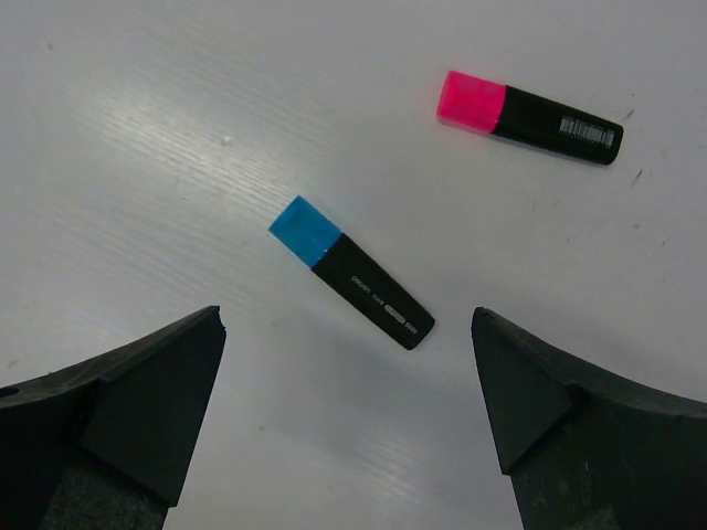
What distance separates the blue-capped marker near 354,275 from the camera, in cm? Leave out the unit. 23.4
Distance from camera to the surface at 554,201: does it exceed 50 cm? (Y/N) N
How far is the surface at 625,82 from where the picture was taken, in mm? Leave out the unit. 251
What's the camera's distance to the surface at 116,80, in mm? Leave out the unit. 237
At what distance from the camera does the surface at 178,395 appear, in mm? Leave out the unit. 115
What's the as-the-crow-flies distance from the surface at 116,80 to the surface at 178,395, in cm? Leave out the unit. 20.3
